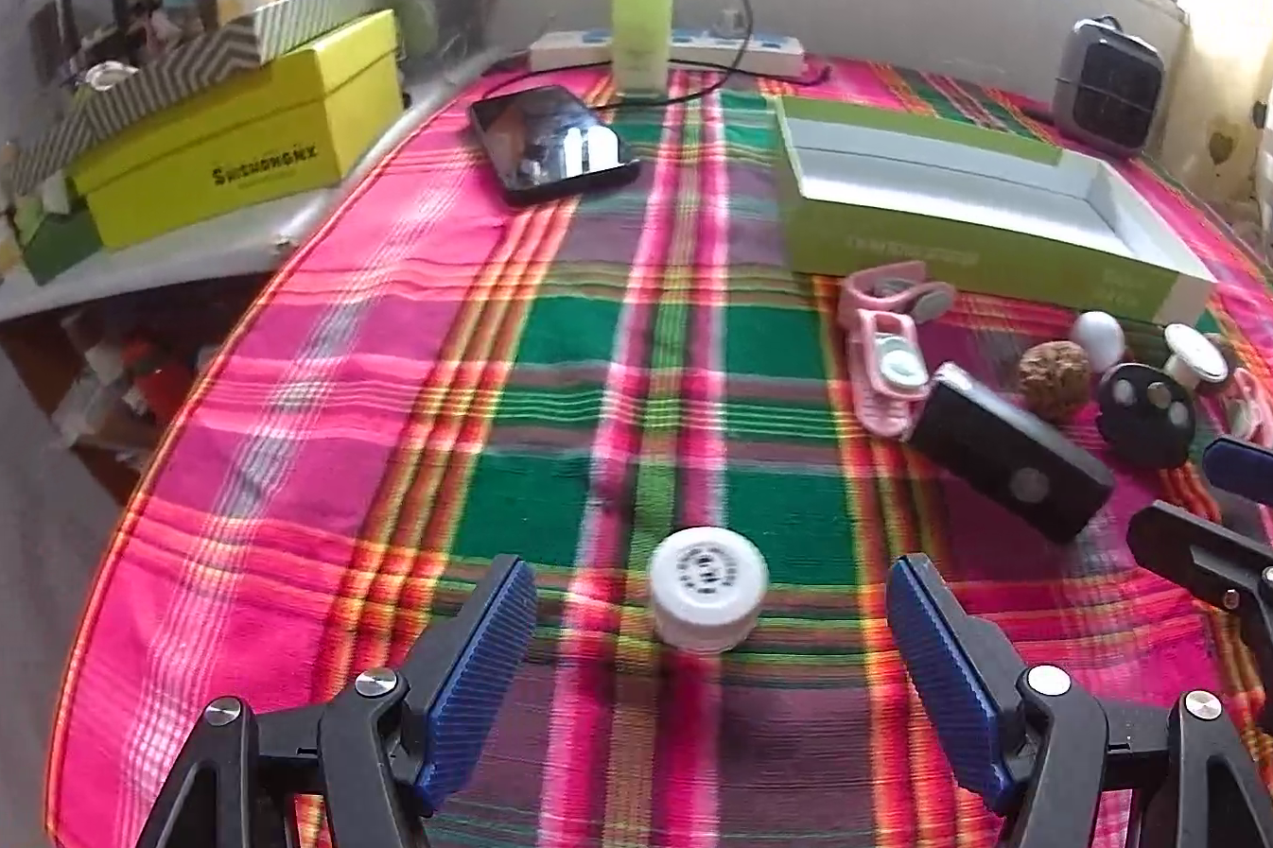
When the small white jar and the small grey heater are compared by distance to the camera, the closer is the small white jar.
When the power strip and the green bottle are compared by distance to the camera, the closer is the green bottle.
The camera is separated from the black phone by 12.0 inches.
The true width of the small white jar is 1.1 inches.
